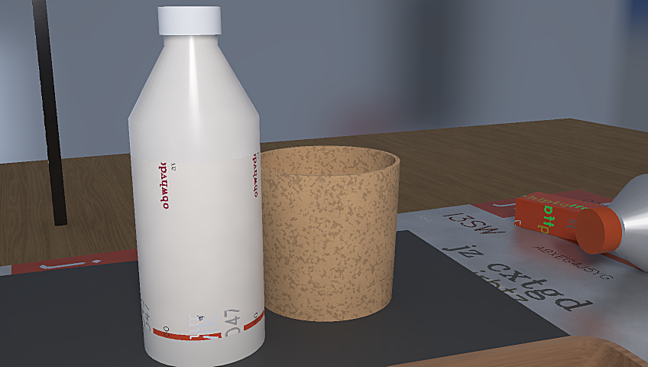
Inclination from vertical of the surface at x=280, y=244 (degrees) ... 2°
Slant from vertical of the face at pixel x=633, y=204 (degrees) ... 51°
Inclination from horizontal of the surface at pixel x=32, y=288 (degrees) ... 0°
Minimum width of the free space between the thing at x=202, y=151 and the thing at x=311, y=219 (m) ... 0.013 meters
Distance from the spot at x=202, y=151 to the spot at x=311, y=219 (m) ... 0.085 meters
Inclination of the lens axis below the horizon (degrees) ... 14°
